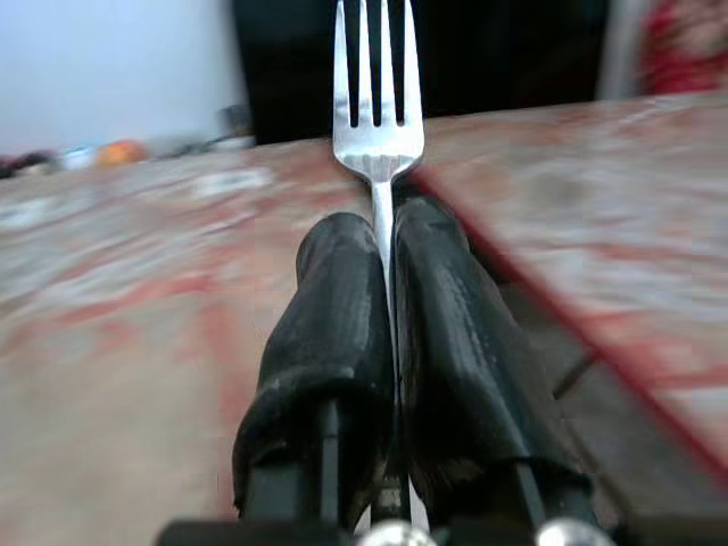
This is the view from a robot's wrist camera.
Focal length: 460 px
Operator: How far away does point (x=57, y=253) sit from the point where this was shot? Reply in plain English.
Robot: In this image, the depth of point (x=57, y=253) is roughly 48.2 cm.
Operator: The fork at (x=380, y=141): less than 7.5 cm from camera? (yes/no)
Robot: no
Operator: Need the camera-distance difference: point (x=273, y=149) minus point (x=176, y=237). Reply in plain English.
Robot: Point (x=273, y=149) sits deeper in the scene than point (x=176, y=237), by 35.3 cm.
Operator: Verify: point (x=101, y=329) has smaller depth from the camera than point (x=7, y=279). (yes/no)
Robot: yes
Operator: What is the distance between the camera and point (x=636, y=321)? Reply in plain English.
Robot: In this image, the depth of point (x=636, y=321) is roughly 27.9 cm.
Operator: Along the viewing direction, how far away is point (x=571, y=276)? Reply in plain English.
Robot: The distance between the lens and point (x=571, y=276) is 32.9 cm.
